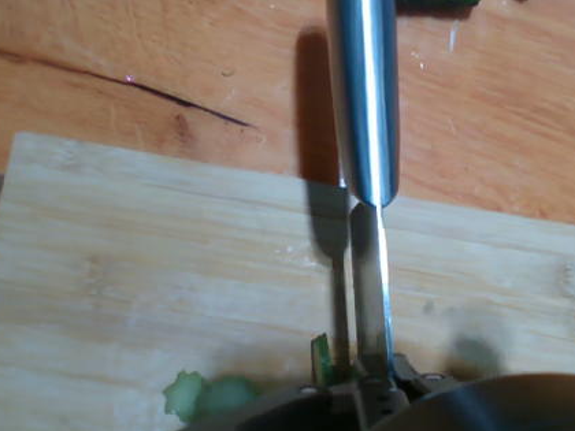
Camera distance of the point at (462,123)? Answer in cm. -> 32.7 centimeters.
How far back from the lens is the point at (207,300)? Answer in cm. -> 29.4 centimeters.
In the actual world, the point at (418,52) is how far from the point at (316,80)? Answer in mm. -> 56 millimeters.
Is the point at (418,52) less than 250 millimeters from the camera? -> Nope.
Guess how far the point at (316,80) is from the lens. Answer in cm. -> 32.9 centimeters.
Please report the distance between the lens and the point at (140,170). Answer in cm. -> 30.2 centimeters.
